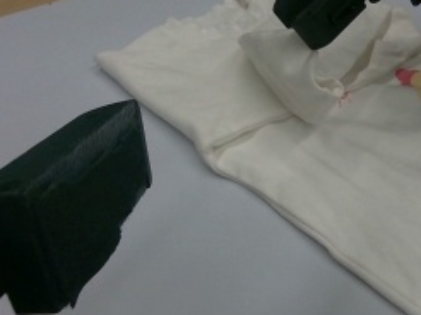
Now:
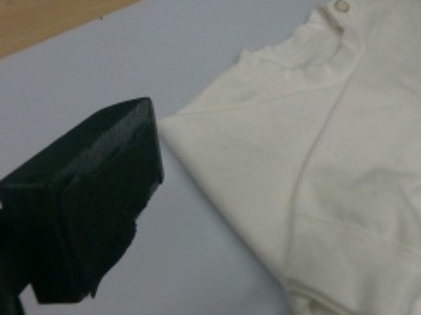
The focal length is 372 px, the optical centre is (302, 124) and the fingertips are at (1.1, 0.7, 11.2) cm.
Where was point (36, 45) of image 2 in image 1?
out of view
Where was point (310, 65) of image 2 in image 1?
[222, 25]
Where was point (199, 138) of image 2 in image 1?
[132, 66]
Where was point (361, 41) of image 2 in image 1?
[264, 11]
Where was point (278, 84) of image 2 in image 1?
[196, 35]
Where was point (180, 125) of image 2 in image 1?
[117, 60]
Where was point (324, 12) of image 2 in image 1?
out of view
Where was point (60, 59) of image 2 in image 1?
[15, 27]
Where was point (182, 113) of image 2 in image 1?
[118, 53]
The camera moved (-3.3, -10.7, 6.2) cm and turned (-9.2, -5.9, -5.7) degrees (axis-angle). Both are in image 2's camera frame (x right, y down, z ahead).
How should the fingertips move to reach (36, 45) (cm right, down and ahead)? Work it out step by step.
In image 1: out of view, so can't triangulate
Estimated depth ≈ 25.0 cm
Right of the camera ≈ -18.1 cm
Down from the camera ≈ -5.4 cm
From the fingertips = (right, down, depth) - fingertips = (-18.1, -5.4, 25.0) - (1.1, 0.7, 11.2) = (-19.2, -6.1, 13.8) cm
Between the fingers? no
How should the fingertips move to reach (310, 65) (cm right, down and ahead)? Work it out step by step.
In image 1: (222, 25)
Lens distortion: small
Without the rotation = (222, 25) rotated by (9.2, 5.9, 5.7) degrees = (271, -46)
Disparity in y = -46 - 65 = -111 px
Pixels from centre = -46 - 124 = -170 px
Depth = (focal length * move down - pixels from centre * move ahead) / disparity = (372 * (-10.7) - (-170) * 6.2) / (-111) = (-3980.4 - (-1054)) / (-111) = -2926.4 / (-111) = 26.4 cm
Right of the camera = (x - centre x) * depth / focal length = (310 - 302) * 26.4 / 372 = 0.6 cm
Down from the camera = (y - centre y) * depth / focal length = (65 - 124) * 26.4 / 372 = -4.2 cm
From the fingertips = (right, down, depth) - fingertips = (0.6, -4.2, 26.4) - (1.1, 0.7, 11.2) = (-0.5, -4.9, 15.2) cm
Between the fingers? no
